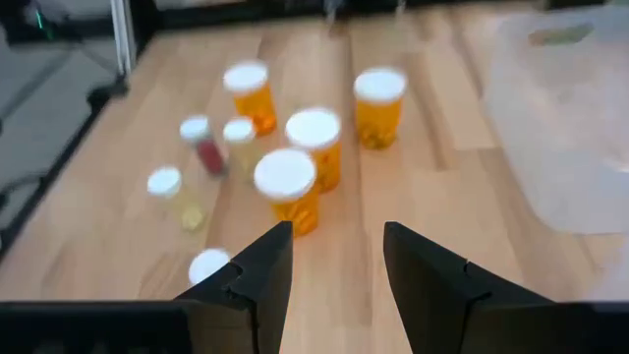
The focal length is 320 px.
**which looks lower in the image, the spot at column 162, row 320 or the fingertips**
the spot at column 162, row 320

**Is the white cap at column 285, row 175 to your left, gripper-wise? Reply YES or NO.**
YES

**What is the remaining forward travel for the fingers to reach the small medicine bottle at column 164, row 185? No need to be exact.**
133 millimeters

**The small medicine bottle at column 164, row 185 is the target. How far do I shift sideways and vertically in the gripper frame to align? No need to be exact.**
125 millimeters to the left, then 35 millimeters down

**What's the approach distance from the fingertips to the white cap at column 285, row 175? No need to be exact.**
122 millimeters

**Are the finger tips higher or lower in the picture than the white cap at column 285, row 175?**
lower

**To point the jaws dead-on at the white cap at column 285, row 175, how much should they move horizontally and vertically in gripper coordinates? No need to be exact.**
30 millimeters to the left, then 23 millimeters down

